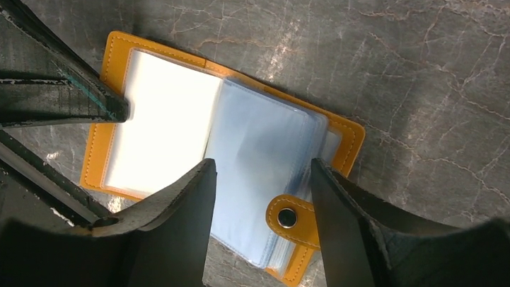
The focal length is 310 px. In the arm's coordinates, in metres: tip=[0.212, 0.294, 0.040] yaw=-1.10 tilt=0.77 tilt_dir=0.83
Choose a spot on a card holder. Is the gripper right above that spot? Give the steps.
Card holder: pixel (250, 142)
Going straight down, the gripper lands at: (272, 157)
Gap right in the picture ~ -0.012 m
Gap up in the picture ~ 0.006 m
Picture right, in the arm's axes = (cos(yaw), sin(yaw)) = (cos(-1.10), sin(-1.10)) = (0.454, -0.891)
Picture up, in the arm's axes = (-sin(yaw), cos(yaw)) = (0.891, 0.454)
Move = gap right * picture right + gap up * picture up = -0.012 * (0.454, -0.891) + 0.006 * (0.891, 0.454) = (0.000, 0.013) m
Target = tip + move = (0.212, 0.294) + (0.000, 0.013) = (0.212, 0.307) m
Length of the move = sqrt(0.000**2 + 0.013**2) = 0.013 m
Lined up (within 0.02 m)? 0.013 < 0.02, so yes
